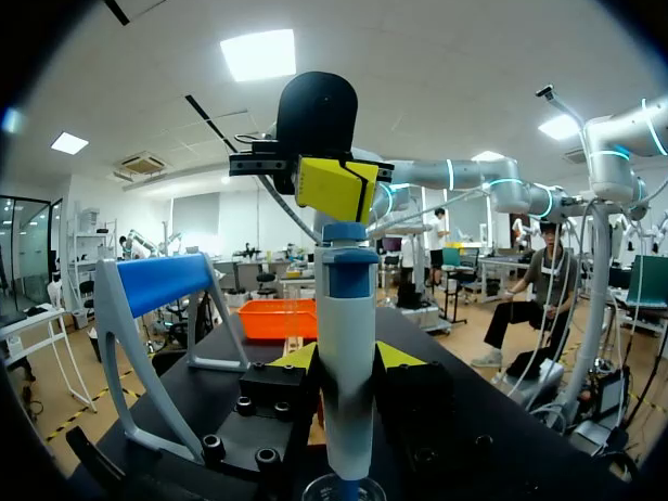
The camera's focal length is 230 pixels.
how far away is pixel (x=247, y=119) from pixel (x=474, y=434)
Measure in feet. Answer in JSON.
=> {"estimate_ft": 10.4}
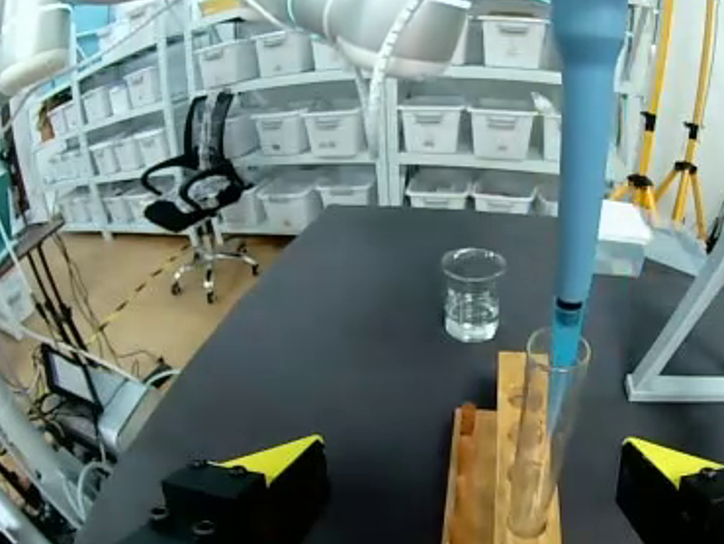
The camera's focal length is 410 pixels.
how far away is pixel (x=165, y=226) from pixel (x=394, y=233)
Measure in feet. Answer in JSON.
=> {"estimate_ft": 5.2}
